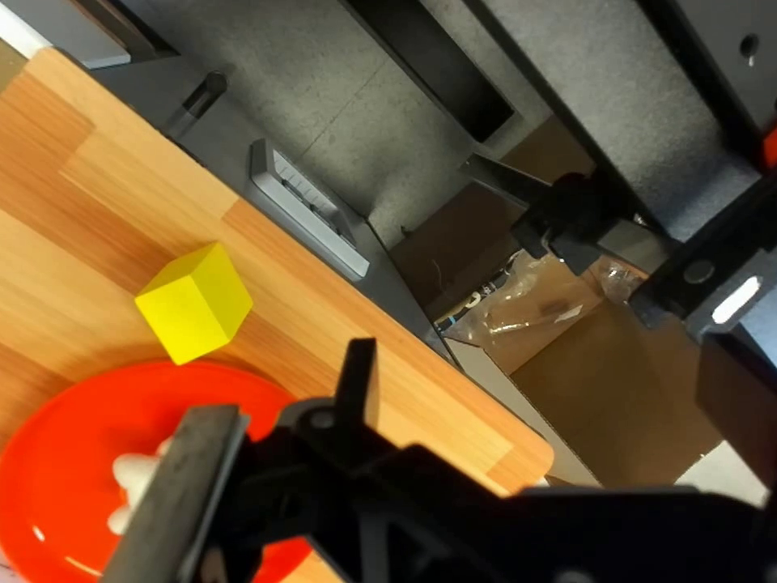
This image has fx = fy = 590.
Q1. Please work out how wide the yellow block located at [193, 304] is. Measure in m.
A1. About 0.05 m across.

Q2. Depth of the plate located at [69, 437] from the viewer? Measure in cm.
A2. It's about 33 cm away.

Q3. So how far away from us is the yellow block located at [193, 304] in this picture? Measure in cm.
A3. Somewhere near 29 cm.

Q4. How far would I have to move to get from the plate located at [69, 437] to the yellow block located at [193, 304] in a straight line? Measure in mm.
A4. 120 mm

